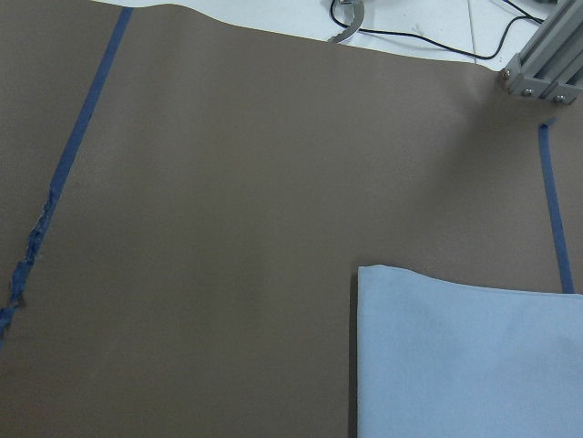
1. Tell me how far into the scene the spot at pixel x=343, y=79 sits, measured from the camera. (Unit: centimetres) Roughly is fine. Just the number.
39
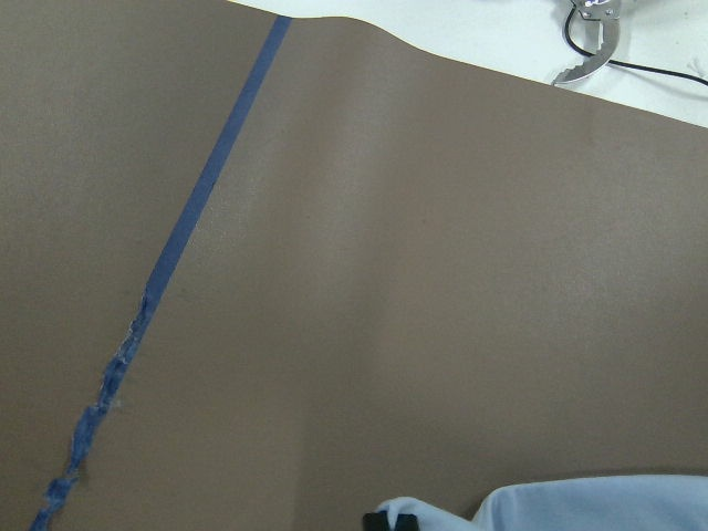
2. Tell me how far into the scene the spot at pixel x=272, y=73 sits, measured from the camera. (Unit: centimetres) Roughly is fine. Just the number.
31
